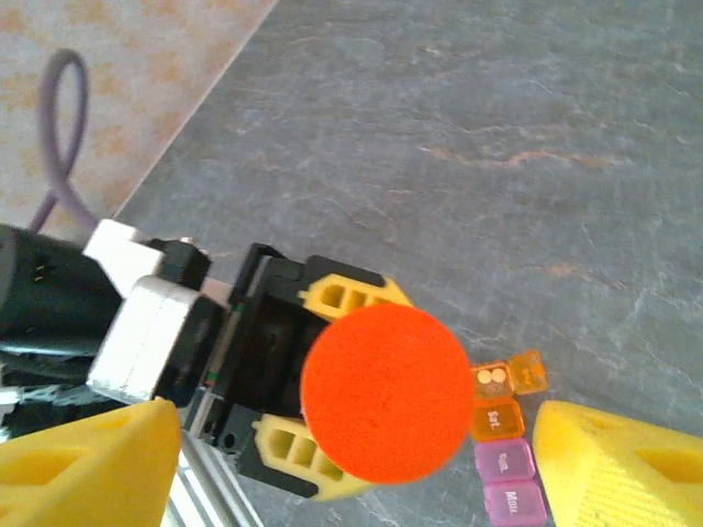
Query: To slide the shut orange lid away from the cap seen at (x=387, y=392), which way should I push it, right or left, from the camera's view?
Result: right
Query: If the cap seen at (x=387, y=392) tows the shut orange lid behind it, which way is the pair heading in the image, right or left?
Result: left
Query: If a background remover erased everything farther away than the nearer of the pink lids and the cap seen at (x=387, y=392), would the pink lids survive?
Result: no
Query: After spinning the image a full circle, would the pink lids lie right or left of centre?
Result: right
Query: If someone accidentally deleted half the image and the pink lids vanished, which half went, right or left?
Result: right
